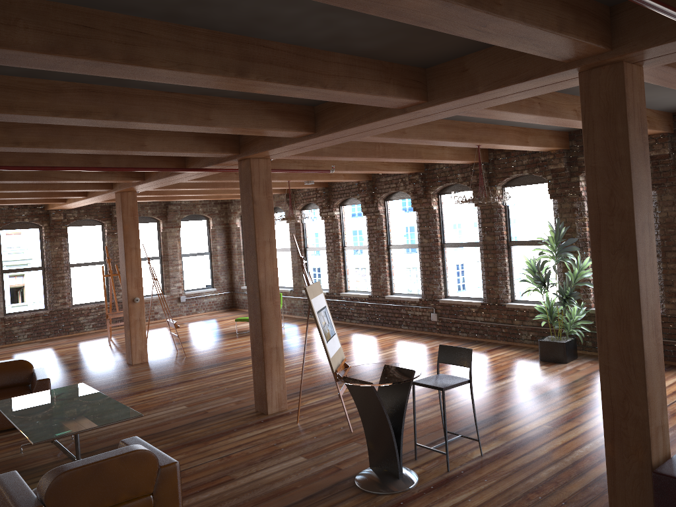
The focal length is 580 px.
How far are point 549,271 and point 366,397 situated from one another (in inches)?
180

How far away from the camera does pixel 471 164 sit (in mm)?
10093

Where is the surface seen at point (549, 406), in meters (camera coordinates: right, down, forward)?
(2.39, 2.03, 6.60)

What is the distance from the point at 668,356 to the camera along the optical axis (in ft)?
26.2

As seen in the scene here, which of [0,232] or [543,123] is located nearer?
[543,123]

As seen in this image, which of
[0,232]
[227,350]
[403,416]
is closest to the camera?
[403,416]

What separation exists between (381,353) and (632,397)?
6443mm

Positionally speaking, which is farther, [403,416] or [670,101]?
[670,101]

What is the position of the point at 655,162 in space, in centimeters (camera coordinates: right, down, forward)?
(427, -87, 787)

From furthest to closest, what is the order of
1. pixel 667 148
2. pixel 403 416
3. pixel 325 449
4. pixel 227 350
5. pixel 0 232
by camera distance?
pixel 0 232 → pixel 227 350 → pixel 667 148 → pixel 325 449 → pixel 403 416

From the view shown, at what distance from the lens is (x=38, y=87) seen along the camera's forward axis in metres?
4.18

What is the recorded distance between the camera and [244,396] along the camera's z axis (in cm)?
788

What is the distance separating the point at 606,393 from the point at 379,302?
8.63 m

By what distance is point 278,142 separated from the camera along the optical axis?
6.29 m

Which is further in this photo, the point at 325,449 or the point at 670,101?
the point at 670,101

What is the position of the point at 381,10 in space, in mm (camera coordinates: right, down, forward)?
(194, -958, 2590)

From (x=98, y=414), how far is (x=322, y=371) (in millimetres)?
3991

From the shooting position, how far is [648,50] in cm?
341

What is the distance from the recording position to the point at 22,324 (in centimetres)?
1360

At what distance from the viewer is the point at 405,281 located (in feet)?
39.3

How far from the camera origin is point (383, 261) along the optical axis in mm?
12269

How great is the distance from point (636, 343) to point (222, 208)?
1443cm

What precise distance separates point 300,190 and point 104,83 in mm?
9843
